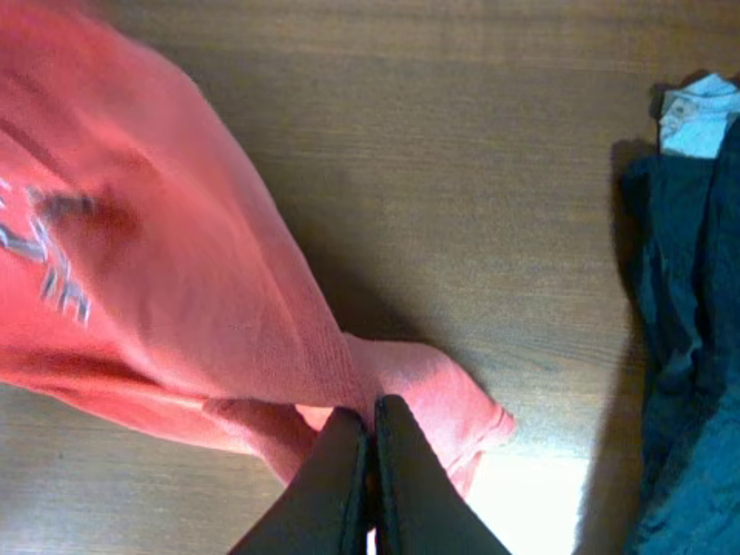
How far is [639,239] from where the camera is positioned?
1.440 ft

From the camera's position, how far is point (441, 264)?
1.459ft

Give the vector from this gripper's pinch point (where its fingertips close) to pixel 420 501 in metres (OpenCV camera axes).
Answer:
(0.006, -0.007, -0.034)

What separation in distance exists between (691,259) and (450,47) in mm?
285

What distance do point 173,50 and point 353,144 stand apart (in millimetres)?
184

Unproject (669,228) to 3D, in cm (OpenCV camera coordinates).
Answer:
(25.6, -4.2, 42.5)

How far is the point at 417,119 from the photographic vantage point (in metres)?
0.453

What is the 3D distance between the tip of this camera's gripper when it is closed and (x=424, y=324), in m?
0.349

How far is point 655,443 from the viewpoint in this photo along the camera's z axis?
42.3 centimetres

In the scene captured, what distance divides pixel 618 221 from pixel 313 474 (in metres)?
0.459

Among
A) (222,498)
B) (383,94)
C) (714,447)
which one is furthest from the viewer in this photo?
(383,94)

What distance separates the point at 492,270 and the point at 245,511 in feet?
0.976

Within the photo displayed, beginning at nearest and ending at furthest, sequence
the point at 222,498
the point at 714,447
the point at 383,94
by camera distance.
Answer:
the point at 714,447
the point at 222,498
the point at 383,94

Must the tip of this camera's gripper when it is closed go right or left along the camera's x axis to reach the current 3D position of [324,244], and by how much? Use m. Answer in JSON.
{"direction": "left", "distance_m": 0.040}

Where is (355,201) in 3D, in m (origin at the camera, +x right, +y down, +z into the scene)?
(-0.013, -0.068, 0.445)

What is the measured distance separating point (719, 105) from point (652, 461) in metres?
0.325

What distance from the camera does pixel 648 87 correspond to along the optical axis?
1.524ft

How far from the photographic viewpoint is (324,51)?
45.3 centimetres

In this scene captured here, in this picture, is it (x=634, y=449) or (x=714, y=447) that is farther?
(x=634, y=449)

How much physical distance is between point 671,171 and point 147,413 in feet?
1.625

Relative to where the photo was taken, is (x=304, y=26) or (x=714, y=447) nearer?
(x=714, y=447)

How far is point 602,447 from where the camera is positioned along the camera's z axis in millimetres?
440

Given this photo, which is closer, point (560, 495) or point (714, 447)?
point (714, 447)

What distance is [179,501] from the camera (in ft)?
1.385

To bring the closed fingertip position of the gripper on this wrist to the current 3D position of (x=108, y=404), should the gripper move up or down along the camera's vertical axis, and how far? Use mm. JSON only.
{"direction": "down", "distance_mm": 71}

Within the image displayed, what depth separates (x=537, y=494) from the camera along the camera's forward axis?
435mm

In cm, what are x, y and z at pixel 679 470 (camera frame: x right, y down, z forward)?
(23.5, 14.7, 37.7)
